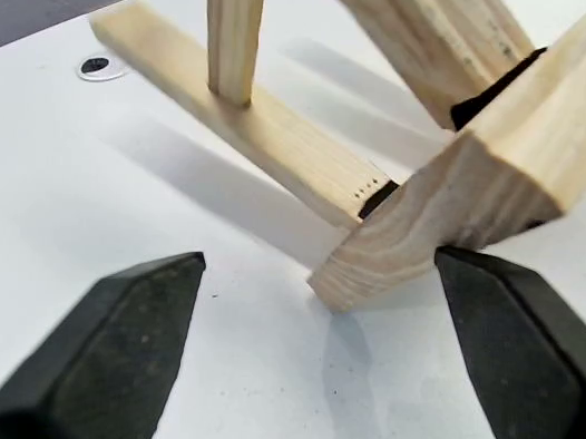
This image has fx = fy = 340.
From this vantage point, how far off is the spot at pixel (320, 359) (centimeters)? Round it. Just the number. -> 17
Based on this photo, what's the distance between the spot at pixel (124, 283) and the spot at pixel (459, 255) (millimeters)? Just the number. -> 76
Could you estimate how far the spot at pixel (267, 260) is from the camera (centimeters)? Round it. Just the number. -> 21
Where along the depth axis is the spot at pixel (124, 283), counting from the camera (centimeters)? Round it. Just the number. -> 7
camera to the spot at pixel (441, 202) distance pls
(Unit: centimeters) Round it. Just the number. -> 9
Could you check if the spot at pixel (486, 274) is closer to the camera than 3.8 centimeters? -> nope
